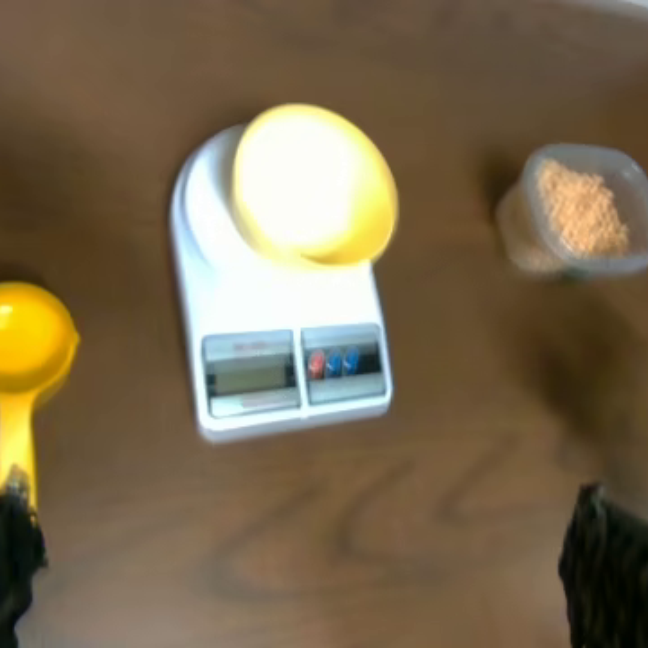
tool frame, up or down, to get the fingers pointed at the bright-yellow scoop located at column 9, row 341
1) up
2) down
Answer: 2)
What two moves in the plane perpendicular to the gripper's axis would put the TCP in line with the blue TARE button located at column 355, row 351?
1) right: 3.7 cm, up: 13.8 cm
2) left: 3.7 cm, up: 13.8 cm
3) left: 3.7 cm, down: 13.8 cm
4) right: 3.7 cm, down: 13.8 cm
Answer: 4)
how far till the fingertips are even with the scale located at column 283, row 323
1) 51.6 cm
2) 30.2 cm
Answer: 2)
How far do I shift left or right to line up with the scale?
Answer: left: 1.5 cm
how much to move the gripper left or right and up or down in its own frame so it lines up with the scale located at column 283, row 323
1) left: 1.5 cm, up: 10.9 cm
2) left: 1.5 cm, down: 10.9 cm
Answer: 2)
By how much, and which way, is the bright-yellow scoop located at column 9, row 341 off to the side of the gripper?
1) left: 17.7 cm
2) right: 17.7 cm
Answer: 1)
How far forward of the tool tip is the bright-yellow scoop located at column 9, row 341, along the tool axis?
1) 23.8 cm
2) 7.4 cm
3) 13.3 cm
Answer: 1)
